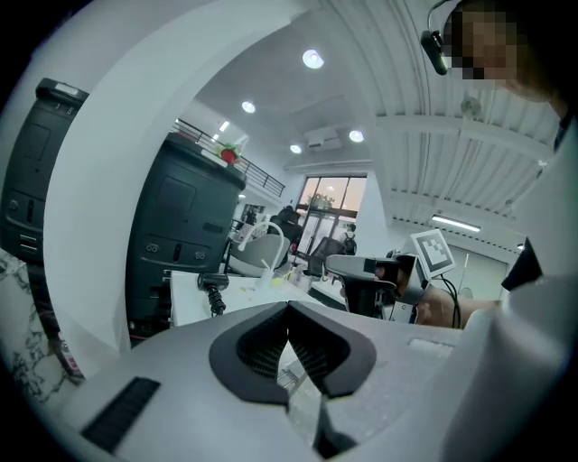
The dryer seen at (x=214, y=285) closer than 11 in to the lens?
no
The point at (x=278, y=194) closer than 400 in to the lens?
yes
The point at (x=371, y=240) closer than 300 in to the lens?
yes
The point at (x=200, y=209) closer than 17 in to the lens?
no
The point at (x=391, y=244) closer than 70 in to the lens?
no
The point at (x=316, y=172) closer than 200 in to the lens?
no
